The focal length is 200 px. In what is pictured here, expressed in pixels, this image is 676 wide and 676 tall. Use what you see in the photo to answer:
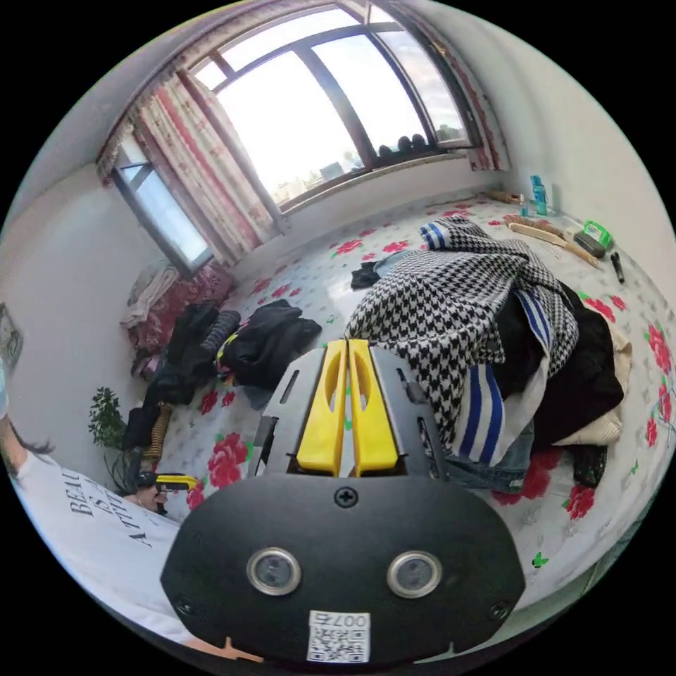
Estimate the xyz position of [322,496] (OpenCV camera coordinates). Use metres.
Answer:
(-0.004, 0.042, 0.045)

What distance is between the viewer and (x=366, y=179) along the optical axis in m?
1.010

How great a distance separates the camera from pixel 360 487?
0.155 feet

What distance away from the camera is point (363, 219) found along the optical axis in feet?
3.958

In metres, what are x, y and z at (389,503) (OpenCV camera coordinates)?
(0.014, 0.044, 0.043)

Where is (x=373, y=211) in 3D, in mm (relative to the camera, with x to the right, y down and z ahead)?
(238, -909, 1172)

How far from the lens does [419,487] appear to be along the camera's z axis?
0.045 meters

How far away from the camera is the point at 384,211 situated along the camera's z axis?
116.7 centimetres

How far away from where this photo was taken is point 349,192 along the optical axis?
3.544 feet

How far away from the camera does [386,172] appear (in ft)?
3.173

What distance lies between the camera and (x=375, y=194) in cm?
108.4

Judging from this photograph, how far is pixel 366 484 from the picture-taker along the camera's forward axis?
48mm
